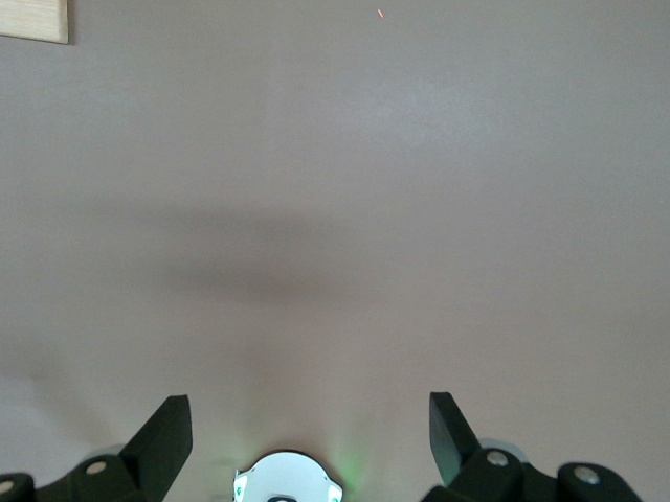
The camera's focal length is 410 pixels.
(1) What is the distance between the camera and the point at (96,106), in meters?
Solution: 0.567 meters
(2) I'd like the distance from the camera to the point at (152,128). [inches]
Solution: 22.5 inches
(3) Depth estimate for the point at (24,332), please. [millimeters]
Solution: 655 millimeters
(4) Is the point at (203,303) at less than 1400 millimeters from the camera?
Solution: yes
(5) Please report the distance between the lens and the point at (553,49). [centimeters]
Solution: 53.2 centimeters
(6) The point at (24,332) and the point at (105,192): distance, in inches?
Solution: 11.0 inches
